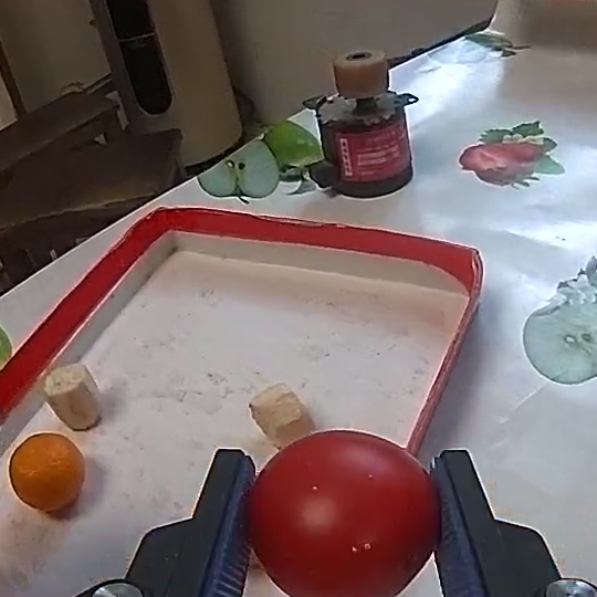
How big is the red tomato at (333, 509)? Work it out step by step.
Physical size ≈ 3.0 cm
Endpoints: (277, 453), (407, 583)
Apparent size = √((407 − 277)² + (583 − 453)²) = 184 px
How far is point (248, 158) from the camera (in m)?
0.471
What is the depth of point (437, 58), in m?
0.583
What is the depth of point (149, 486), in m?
0.285
